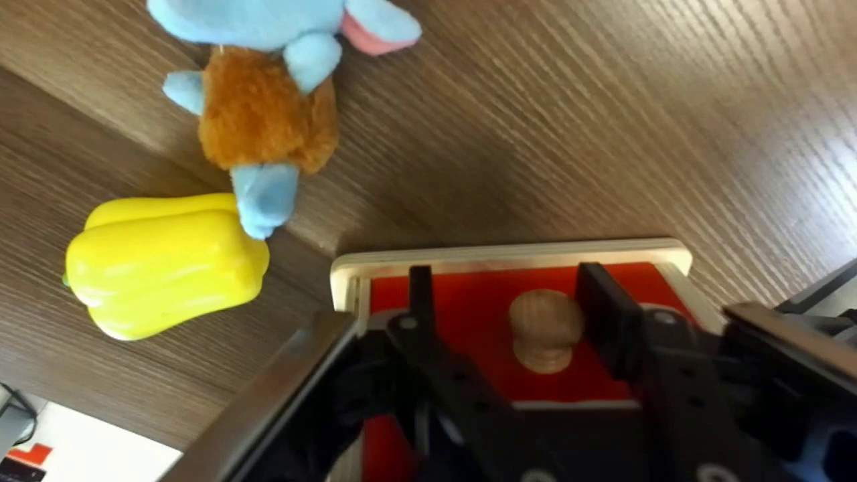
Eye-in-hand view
Question: Scanning the photo from top to bottom, do you reach the blue-brown plush toy after the round wooden knob?
Answer: no

Question: To get the blue-brown plush toy more centred, should the arm rotate the camera a bit left?
Answer: yes

Question: Using the usual image convention with the origin at the top-left corner, which has a greater row index: the round wooden knob or the blue-brown plush toy?
Answer: the round wooden knob

Question: Suppose the yellow pepper at [168, 264] and the round wooden knob switched positions. On which side of the yellow pepper at [168, 264] would the round wooden knob then be, left or right?
Answer: left

Question: Pushing the round wooden knob in a straight line until it touches the yellow pepper at [168, 264]: which way does the round wooden knob travel in the camera's view, left or right?
Answer: left

Question: Where, right or left, would the blue-brown plush toy be in a top-bottom flipped copy of the picture?
Answer: left

